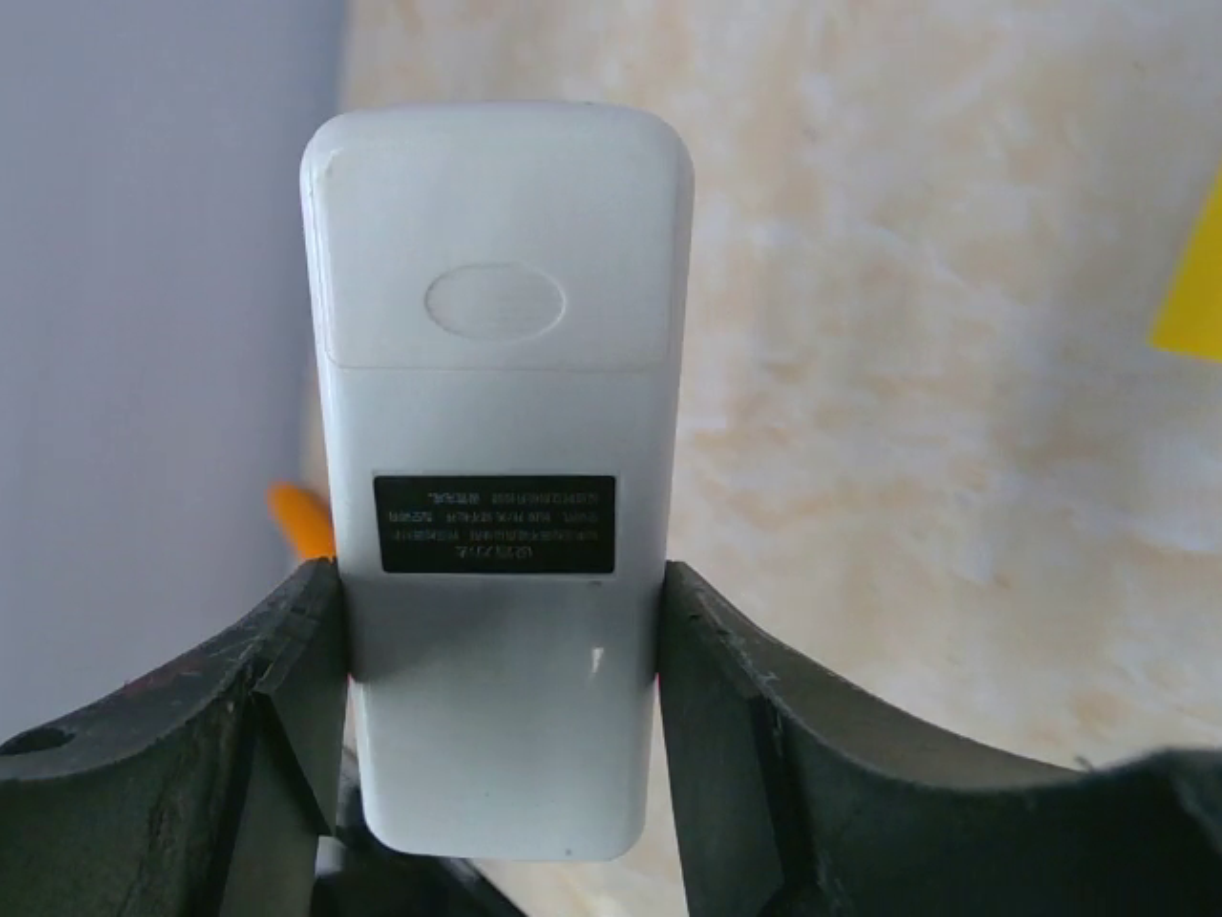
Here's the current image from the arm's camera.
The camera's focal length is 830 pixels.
the remote width (meters) ... 0.052
depth reading for the remote (meters) ... 0.114
